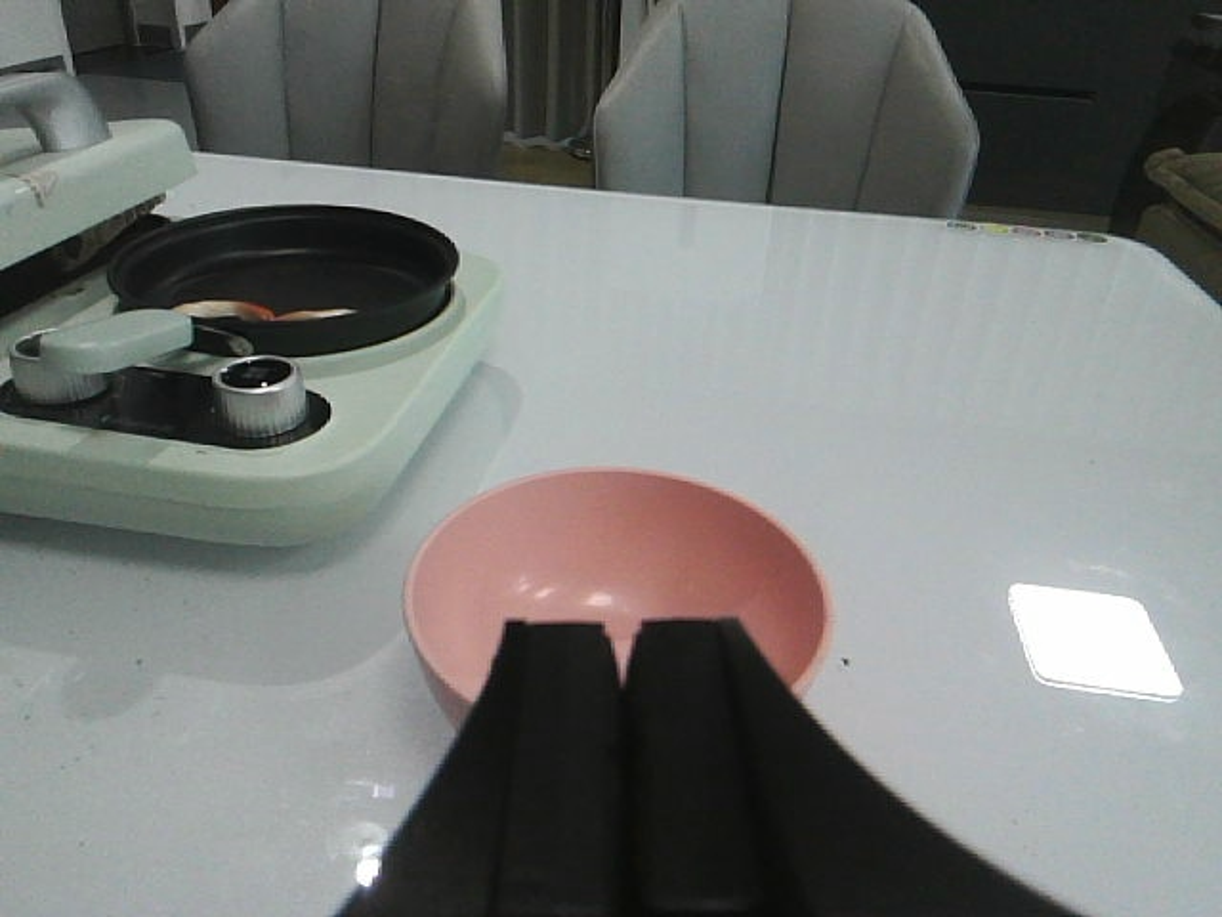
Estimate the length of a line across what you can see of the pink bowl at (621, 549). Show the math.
True size: about 13.5 cm
Opposite edges: (406, 605), (816, 568)
Size in pixels = sqrt((816 - 406)^2 + (605 - 568)^2) = 412 px
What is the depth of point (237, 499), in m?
0.34
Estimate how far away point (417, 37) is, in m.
1.40
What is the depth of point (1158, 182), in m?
1.59
